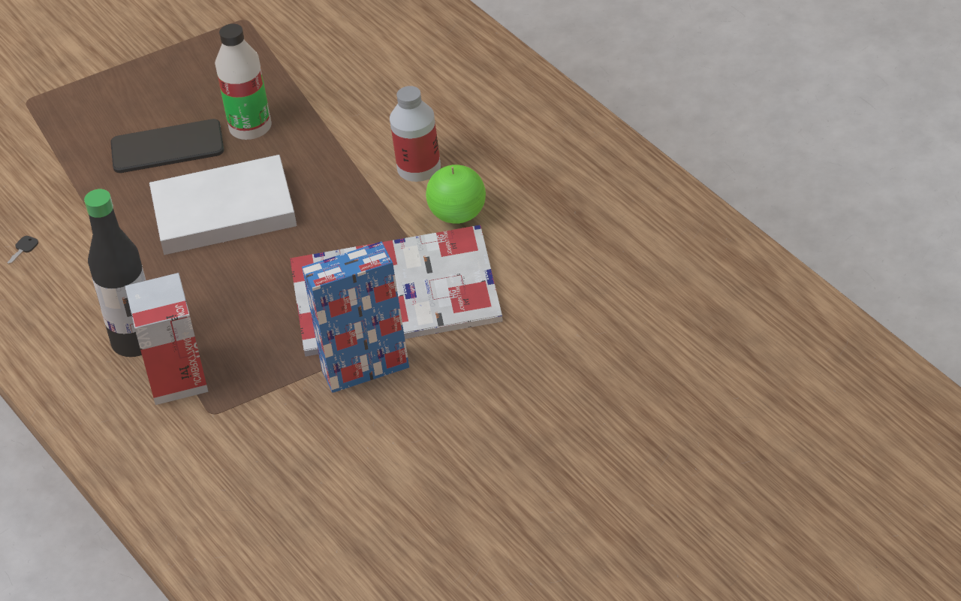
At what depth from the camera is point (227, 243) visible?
9.918ft

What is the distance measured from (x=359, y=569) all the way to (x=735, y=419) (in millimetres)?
462

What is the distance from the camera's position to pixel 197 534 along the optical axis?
268.5 cm

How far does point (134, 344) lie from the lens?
2880 millimetres

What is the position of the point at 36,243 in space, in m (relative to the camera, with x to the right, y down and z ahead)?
(-0.563, -0.073, 3.052)

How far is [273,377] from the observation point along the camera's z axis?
9.343 ft

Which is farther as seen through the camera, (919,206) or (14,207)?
(919,206)

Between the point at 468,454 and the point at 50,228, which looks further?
the point at 50,228

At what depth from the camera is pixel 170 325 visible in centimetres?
275.3

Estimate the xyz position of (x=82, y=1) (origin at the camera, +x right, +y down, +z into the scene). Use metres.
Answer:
(-0.563, -0.424, 3.414)

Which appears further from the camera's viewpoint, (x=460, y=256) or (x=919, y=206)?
(x=919, y=206)

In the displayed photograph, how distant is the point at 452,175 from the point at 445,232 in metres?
0.07

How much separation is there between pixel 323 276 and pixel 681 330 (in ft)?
1.44

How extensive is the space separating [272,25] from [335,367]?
71.8cm

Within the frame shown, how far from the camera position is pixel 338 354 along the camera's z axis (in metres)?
2.78

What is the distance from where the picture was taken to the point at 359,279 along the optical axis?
2718mm

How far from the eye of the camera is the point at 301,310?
9.546 feet
